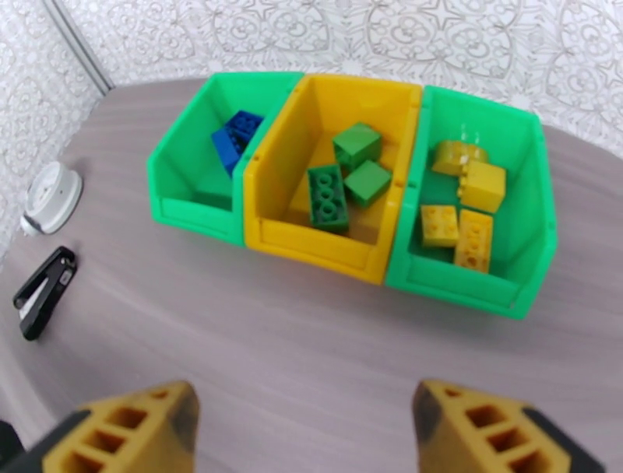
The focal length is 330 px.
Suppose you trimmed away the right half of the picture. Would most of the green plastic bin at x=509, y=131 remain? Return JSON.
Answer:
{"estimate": "no"}
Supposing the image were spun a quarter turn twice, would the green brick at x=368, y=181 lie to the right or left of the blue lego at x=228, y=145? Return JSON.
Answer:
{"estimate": "left"}
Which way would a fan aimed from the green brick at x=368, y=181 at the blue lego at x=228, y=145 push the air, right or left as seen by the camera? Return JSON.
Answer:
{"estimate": "left"}
